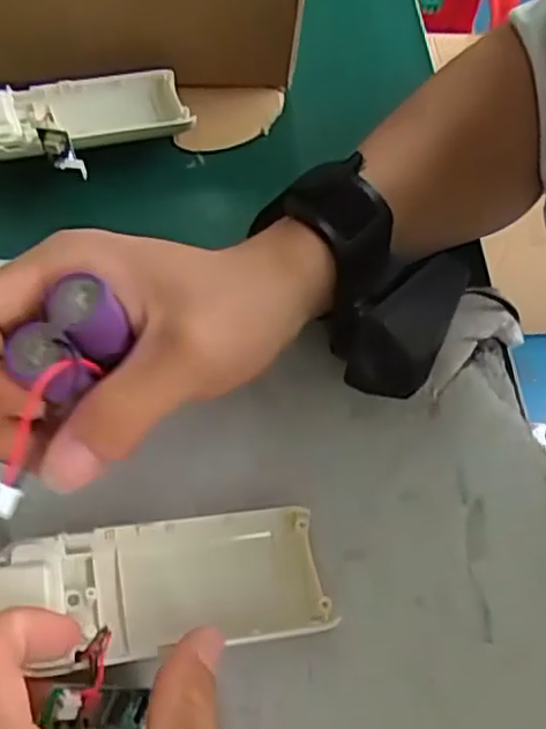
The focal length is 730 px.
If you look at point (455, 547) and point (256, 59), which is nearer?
point (455, 547)

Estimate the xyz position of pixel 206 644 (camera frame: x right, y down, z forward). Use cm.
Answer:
(-2.0, 8.2, 21.4)

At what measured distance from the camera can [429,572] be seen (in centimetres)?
26.0

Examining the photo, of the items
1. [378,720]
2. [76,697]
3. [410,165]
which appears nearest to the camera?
[76,697]

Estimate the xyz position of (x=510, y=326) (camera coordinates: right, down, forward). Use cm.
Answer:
(10.9, -1.8, 34.3)

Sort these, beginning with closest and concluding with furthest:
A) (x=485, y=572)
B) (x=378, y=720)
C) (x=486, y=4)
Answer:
(x=378, y=720) < (x=485, y=572) < (x=486, y=4)

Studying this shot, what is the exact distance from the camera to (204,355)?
0.709 ft

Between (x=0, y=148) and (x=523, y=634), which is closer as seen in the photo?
(x=523, y=634)

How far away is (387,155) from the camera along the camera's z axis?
30.3 cm

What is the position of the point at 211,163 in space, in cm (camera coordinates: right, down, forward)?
(-3.3, -10.6, 38.7)

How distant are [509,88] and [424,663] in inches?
10.07

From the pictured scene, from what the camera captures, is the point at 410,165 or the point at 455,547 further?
the point at 410,165

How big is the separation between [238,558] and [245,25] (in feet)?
0.933

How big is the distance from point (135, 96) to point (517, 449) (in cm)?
25.9

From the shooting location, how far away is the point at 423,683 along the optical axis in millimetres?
241

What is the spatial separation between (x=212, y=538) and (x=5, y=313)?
103mm

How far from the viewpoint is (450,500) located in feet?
0.913

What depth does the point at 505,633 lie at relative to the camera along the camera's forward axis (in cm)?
25.2

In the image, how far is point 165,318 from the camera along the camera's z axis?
8.40 inches

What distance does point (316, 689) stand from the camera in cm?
23.6

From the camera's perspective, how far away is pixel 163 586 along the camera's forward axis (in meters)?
0.239

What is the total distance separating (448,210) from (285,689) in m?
0.212

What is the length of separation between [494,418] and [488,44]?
0.599 feet
